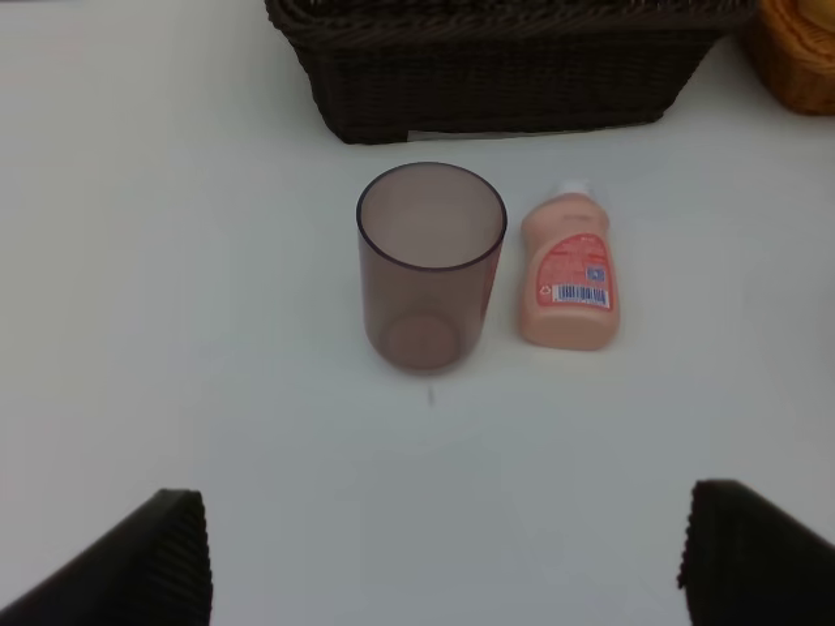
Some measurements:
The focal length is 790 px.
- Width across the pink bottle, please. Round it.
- 2 inches
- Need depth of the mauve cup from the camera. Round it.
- 15 inches
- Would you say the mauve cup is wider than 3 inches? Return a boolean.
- false
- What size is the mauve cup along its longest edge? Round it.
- 4 inches
